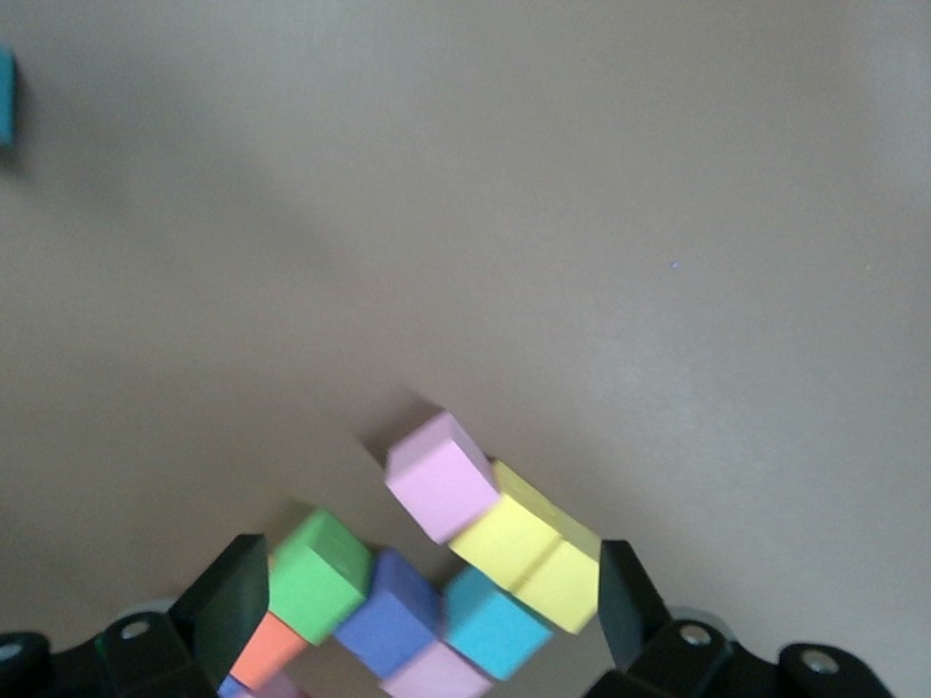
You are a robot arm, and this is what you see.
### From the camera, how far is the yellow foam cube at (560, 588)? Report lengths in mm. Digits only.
426

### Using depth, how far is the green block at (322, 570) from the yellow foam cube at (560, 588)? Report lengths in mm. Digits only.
180

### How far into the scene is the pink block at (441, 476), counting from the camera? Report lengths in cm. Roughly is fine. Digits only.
40

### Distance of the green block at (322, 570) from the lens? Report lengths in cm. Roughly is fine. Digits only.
42

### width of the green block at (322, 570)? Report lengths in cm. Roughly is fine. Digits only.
8

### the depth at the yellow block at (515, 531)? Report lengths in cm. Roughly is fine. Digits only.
42

